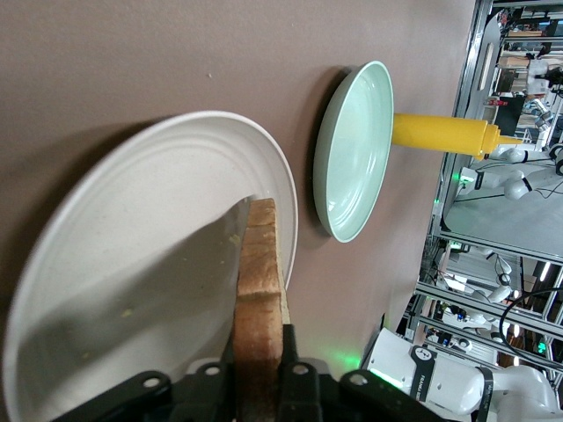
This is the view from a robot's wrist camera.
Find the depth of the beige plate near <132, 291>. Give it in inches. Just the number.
7
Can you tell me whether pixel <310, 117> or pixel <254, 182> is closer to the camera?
pixel <254, 182>
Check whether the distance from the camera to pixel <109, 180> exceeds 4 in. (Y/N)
Y.
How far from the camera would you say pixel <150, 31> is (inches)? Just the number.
7
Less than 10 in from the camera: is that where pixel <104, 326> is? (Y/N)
Y.
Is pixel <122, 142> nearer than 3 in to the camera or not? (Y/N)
N.
